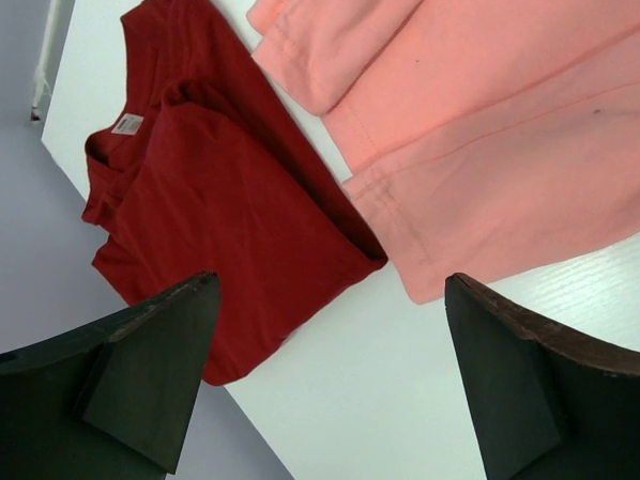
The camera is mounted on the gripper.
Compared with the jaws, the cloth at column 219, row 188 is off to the left.
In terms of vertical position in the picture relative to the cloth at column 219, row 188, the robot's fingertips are further down.
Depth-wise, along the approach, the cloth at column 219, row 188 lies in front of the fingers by 14.1 centimetres.
